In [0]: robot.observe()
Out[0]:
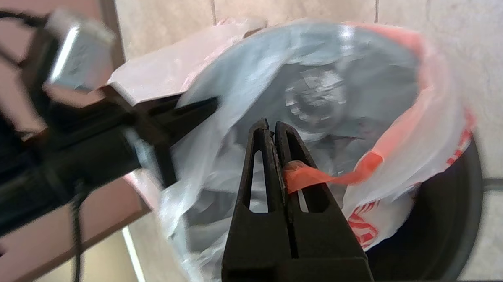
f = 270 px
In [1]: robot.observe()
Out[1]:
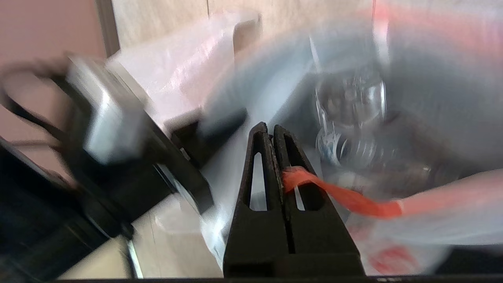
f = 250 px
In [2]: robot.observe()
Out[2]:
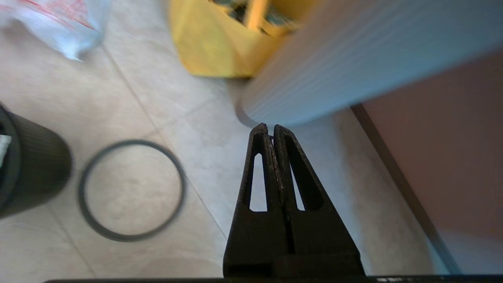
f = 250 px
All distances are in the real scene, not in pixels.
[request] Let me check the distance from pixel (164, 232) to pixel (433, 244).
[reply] 90.7 centimetres
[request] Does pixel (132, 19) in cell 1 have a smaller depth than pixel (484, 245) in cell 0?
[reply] nope
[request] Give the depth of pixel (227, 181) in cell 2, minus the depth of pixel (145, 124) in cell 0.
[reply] 49.7 centimetres
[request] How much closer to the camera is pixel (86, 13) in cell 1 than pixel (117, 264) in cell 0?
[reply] 35.2 centimetres
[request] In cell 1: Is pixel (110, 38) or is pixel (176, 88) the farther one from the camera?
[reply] pixel (110, 38)
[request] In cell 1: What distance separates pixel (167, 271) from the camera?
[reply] 81.2 centimetres
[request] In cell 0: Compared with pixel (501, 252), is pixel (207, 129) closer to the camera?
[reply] yep
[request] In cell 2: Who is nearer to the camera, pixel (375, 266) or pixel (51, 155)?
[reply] pixel (51, 155)
